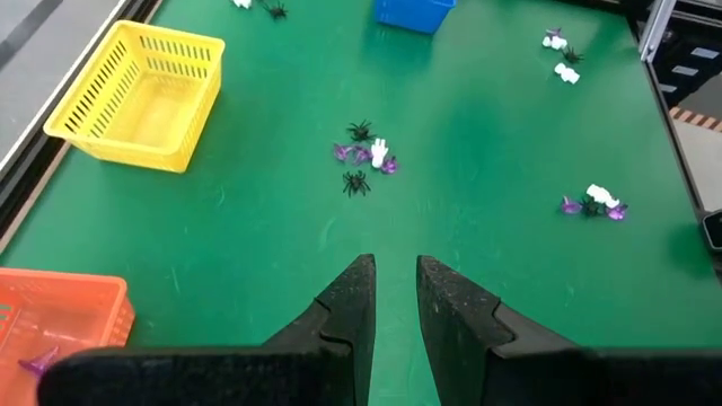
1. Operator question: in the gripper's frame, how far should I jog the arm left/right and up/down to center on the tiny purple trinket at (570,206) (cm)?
The gripper should go 22.9 cm to the right and 8.9 cm down.
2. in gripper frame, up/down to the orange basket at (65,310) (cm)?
About 12.6 cm down.
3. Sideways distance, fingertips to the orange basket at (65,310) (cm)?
I'd say 25.5 cm to the left.
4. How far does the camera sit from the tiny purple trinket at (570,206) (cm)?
It's 42.3 cm away.
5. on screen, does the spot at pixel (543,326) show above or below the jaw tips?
The spot at pixel (543,326) appears below the jaw tips in the shot.
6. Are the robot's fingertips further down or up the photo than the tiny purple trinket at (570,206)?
In the photo, the robot's fingertips appear further down.
